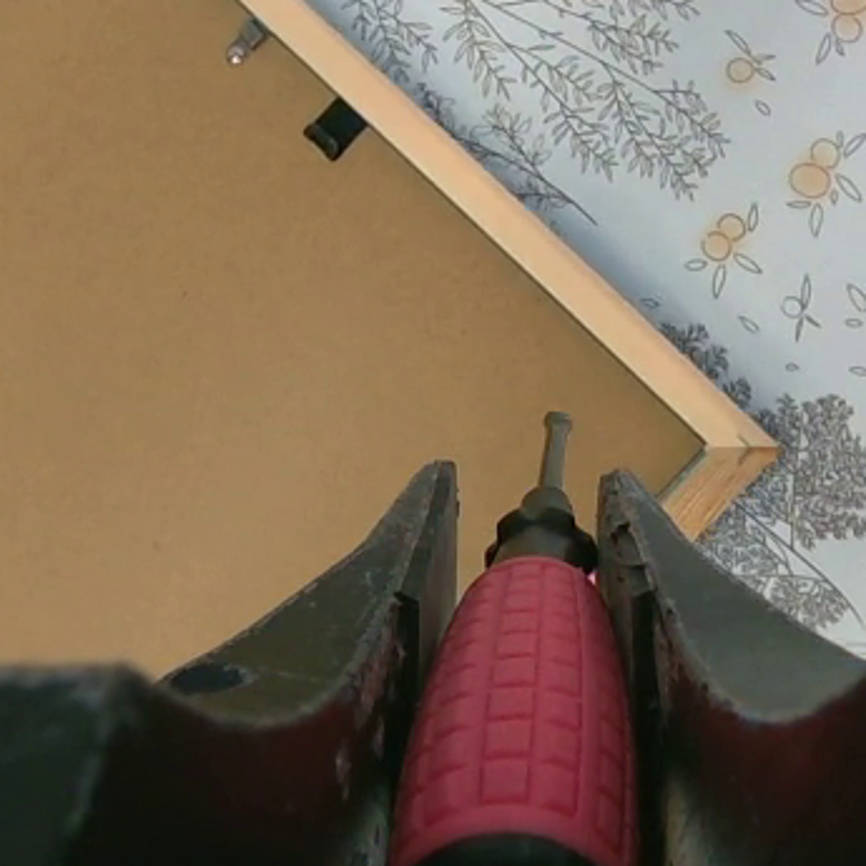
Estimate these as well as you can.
(1) Is the small metal clip near (252, 33) less than 10 centimetres away from the gripper tips or not?
a. Yes
b. No
Solution: b
(2) Distance, please: fingertips to the red-handled screwdriver.
a. 10.3 centimetres
b. 15.3 centimetres
c. 6.9 centimetres
d. 4.7 centimetres
Solution: c
